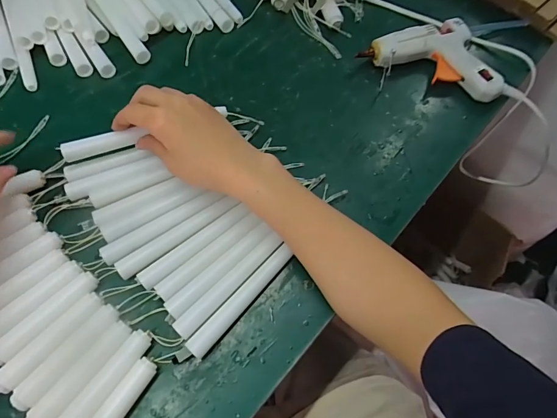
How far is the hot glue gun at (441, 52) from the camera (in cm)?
41.0
